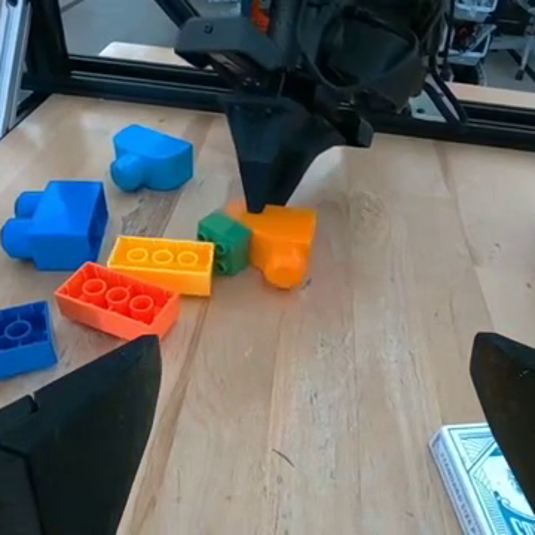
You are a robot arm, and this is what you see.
(1) Work out how far the blue brick at pixel (0, 339) is from the camera's viewpoint. Answer in a sentence.
Solution: The distance from the camera to the blue brick at pixel (0, 339) comes out to 25.1 cm.
(2) Along the line the hand is pointing, how far ahead of the fingertips does the orange brick at pixel (106, 299) lie? Answer in a sentence.
Solution: Along the gripper's pointing direction, the orange brick at pixel (106, 299) lies ahead of the fingertips by 16.1 cm.
(3) need to line the fingers up with the orange brick at pixel (106, 299), which way, left or right? Answer in a sentence.
Solution: For alignment with the orange brick at pixel (106, 299), the direction of travel is left.
